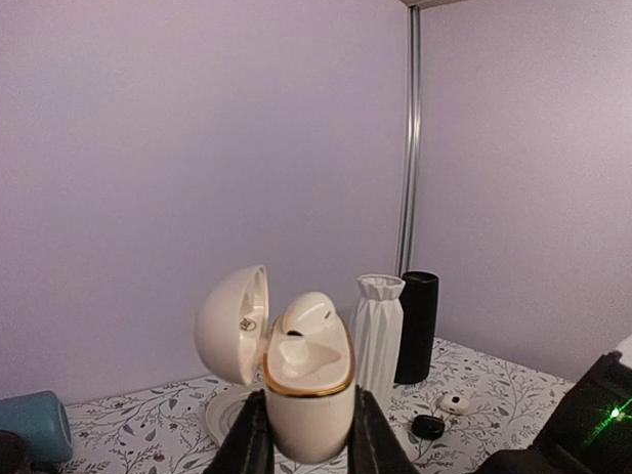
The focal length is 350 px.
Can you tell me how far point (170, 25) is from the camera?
1.534 feet

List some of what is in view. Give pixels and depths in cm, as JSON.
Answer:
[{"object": "small white pod", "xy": [455, 403], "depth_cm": 52.7}, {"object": "white charging case", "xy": [307, 398], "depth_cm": 6.9}, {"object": "black pod", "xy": [427, 427], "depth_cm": 47.1}]

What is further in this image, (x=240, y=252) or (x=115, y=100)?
(x=240, y=252)

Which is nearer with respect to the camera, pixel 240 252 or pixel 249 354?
pixel 249 354

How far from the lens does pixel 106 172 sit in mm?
452

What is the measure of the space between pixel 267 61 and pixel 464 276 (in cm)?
69.4

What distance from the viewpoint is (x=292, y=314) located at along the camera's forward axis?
97 mm

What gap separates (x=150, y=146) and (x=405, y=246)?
0.721 meters

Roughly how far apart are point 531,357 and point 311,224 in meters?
0.624

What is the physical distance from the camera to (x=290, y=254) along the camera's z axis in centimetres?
71.7

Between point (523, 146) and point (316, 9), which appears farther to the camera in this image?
point (523, 146)

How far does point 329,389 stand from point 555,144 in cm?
82.5

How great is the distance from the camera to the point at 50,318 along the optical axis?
0.416m

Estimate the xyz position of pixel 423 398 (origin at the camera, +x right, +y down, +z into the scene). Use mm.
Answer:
(200, 300, 582)

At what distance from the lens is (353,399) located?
77 millimetres

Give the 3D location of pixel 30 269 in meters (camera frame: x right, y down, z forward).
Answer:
(-0.415, 0.050, 0.389)

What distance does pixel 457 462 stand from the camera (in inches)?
16.03

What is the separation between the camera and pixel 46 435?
0.285m
